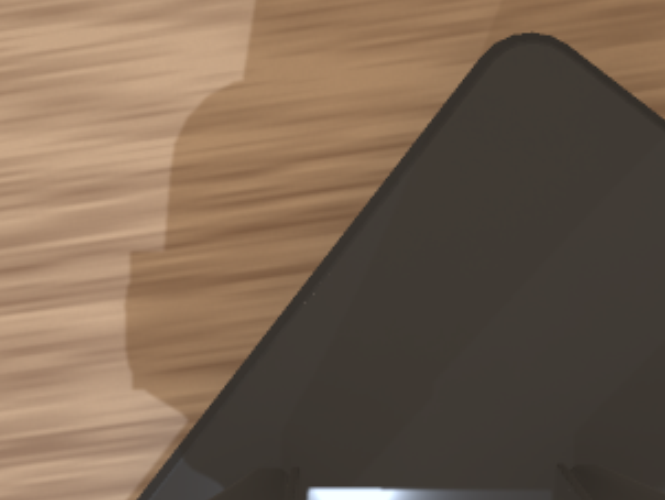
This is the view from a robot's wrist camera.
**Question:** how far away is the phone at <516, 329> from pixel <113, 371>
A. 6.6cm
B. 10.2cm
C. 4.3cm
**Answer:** A

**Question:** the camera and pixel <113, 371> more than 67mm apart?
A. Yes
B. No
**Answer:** A

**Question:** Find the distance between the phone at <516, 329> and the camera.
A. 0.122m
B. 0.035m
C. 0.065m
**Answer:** A

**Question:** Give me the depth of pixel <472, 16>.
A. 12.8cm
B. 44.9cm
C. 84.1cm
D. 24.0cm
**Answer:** A

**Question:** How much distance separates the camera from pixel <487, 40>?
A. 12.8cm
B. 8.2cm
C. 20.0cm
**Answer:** A

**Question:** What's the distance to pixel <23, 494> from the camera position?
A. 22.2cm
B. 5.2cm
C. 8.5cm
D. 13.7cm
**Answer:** D

